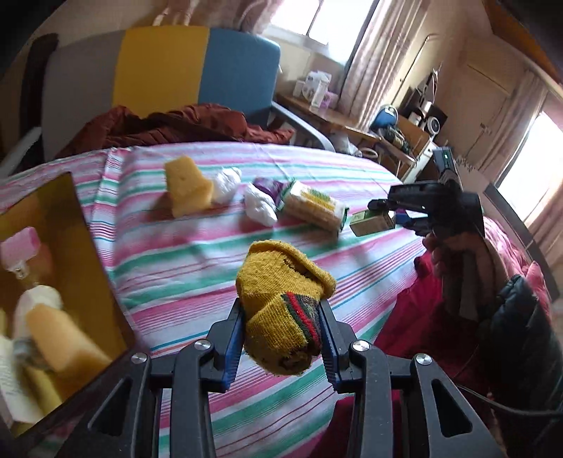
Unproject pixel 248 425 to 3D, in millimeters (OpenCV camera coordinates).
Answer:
(-27, 149, 133)

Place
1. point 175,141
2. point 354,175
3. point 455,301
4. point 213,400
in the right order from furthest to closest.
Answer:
point 354,175
point 175,141
point 455,301
point 213,400

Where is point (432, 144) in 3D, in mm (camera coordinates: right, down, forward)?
(1606, -1073, 1672)

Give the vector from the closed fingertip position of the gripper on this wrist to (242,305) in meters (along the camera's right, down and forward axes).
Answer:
(-0.019, -0.005, -0.025)

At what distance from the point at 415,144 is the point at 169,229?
2.255m

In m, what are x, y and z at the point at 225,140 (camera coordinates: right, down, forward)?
(-0.137, -0.267, 0.486)

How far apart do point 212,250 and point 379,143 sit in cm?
182.7

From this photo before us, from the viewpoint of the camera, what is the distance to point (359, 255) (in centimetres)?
33.1

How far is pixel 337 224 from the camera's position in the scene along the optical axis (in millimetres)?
323

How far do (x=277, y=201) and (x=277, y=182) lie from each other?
0.036 metres

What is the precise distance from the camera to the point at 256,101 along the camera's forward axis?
2.805 ft

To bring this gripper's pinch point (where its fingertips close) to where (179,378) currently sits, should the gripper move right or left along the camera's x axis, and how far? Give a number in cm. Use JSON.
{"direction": "left", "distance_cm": 3.3}

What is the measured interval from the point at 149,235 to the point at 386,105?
2.162 m

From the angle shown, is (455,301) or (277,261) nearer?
(277,261)

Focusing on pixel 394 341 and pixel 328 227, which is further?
pixel 328 227

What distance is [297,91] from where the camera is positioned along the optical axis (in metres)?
1.146

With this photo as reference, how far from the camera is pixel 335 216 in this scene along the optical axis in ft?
1.053

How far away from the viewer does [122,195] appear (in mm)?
257

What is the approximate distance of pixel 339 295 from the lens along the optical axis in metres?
0.262

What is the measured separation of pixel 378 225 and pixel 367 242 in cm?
6.1

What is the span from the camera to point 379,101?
1.303 m

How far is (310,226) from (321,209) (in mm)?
34

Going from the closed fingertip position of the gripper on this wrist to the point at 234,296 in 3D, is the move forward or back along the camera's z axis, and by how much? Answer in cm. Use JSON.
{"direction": "forward", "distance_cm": 8.6}

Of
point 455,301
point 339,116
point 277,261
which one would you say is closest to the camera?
point 277,261

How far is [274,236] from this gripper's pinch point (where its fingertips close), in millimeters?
174

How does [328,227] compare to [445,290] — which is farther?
[328,227]

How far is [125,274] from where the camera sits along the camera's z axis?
186 mm
